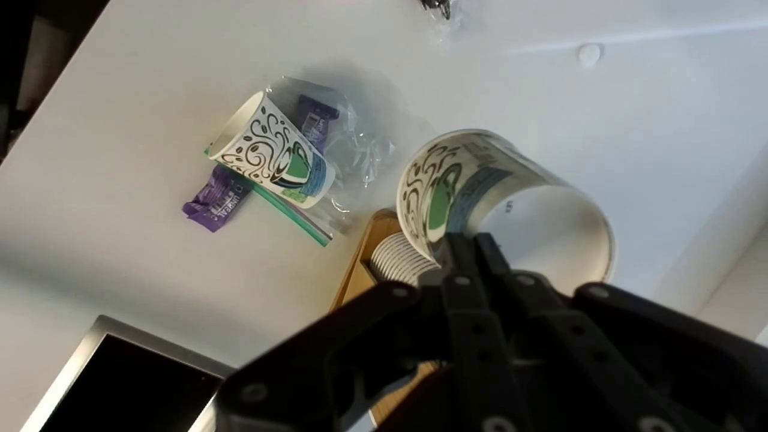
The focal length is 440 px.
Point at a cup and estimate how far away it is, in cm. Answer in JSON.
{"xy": [262, 147], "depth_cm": 43.2}
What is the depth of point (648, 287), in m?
0.795
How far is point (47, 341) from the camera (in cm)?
49.7
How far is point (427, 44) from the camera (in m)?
0.537
